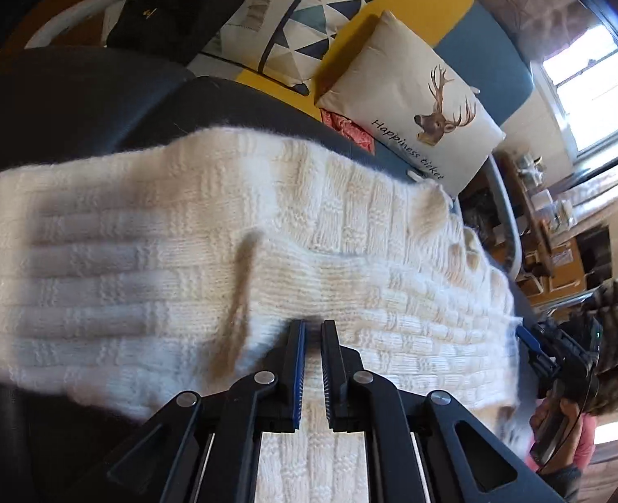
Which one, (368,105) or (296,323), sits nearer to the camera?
(296,323)

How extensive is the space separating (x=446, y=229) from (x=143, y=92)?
275mm

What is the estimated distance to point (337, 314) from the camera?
12.1 cm

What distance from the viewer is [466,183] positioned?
0.618 m

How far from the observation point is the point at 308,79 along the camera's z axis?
18.60 inches

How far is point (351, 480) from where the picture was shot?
9.8 cm

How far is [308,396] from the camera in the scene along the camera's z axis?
0.349 ft

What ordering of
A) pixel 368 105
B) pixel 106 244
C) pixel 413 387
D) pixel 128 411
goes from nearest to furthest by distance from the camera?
pixel 128 411 < pixel 106 244 < pixel 413 387 < pixel 368 105

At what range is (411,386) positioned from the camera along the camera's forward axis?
5.20 inches

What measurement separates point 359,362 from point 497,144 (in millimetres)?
757

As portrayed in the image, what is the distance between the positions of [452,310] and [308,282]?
0.138 m

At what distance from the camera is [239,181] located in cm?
10.8

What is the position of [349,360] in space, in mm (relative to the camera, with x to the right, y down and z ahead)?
(15, 39, 85)

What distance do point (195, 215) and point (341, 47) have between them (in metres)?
0.575

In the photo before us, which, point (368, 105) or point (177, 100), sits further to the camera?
point (368, 105)

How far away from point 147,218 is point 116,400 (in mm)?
78

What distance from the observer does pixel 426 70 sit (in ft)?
1.320

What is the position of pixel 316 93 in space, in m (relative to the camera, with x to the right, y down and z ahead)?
(0.016, -0.374, 0.516)

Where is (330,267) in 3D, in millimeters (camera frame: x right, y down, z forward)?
(11, 8, 126)

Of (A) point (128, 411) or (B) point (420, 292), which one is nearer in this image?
(A) point (128, 411)

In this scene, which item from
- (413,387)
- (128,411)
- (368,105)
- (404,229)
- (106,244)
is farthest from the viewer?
(368,105)

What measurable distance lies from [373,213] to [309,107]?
437 millimetres

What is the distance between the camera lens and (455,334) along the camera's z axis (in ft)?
0.568
